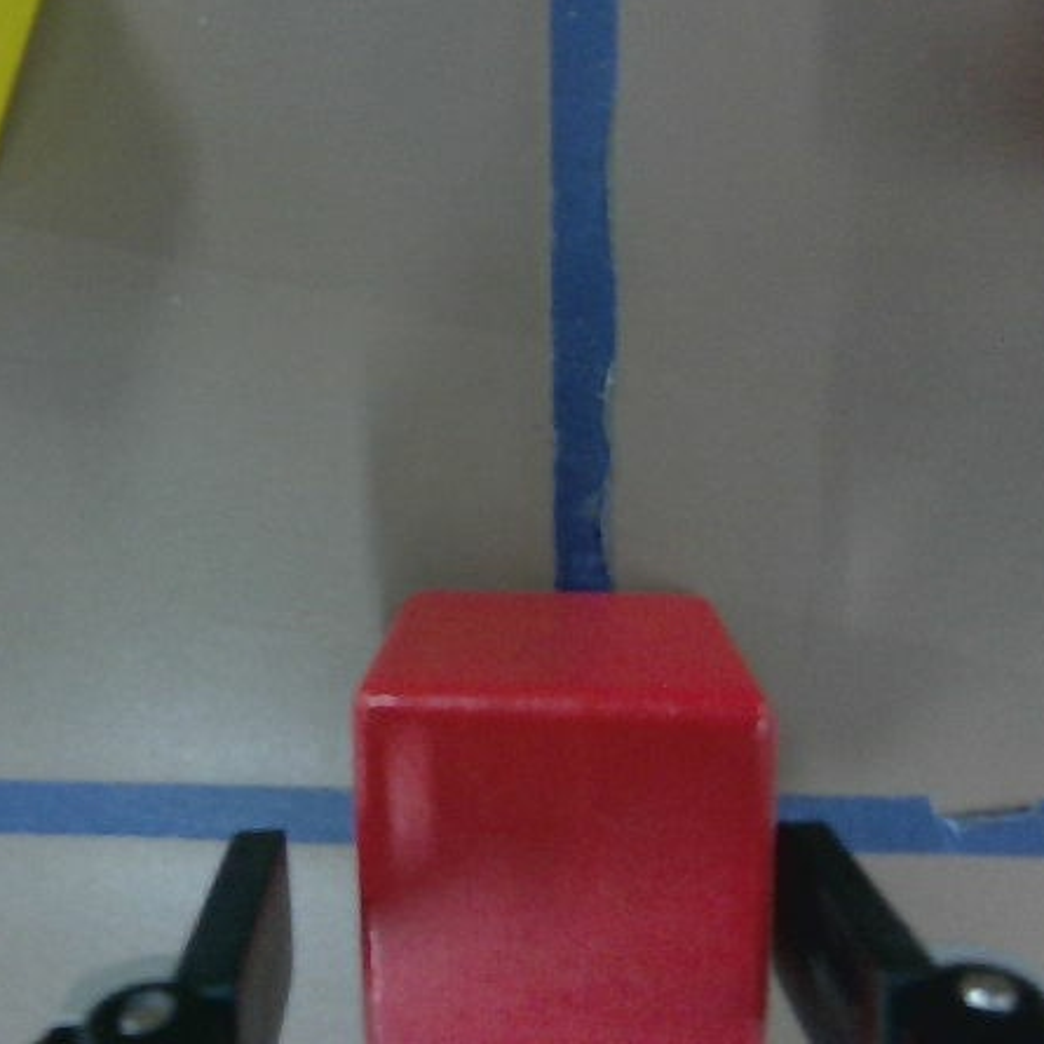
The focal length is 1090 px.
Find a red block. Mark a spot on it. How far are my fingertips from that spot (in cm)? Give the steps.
Where the fingertips would meet: at (526, 873), depth ≈ 16.0 cm
Red block: at (568, 751), depth ≈ 12.7 cm
Forward = object depth - fingertip depth = 12.7 - 16.0 = -3.3 cm
Right of the fingertips ≈ 0.3 cm
Down from the fingertips ≈ -2.6 cm
Straight-line distance = sqrt(forward^2 + right^2 + down^2) = sqrt((-3.3)^2 + 0.3^2 + (-2.6)^2) = 4.2 cm
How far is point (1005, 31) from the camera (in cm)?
15.5
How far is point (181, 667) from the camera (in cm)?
18.3
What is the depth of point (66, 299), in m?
0.175
